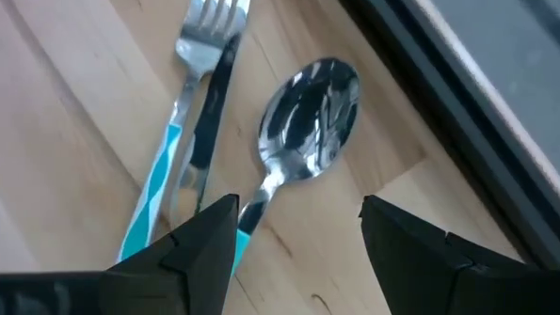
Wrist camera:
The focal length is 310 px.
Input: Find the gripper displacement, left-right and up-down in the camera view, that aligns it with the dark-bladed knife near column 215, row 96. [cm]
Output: left: 3.9 centimeters; up: 3.3 centimeters
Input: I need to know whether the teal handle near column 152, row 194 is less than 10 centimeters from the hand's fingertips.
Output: yes
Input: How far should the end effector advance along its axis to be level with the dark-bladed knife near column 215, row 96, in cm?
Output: approx. 4.8 centimeters
